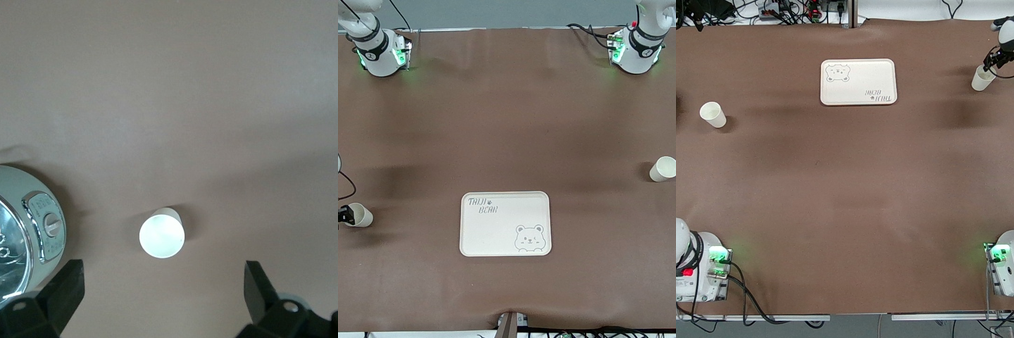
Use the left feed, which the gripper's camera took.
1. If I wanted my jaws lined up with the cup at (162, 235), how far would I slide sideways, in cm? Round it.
left: 2
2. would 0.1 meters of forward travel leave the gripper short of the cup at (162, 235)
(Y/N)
Y.
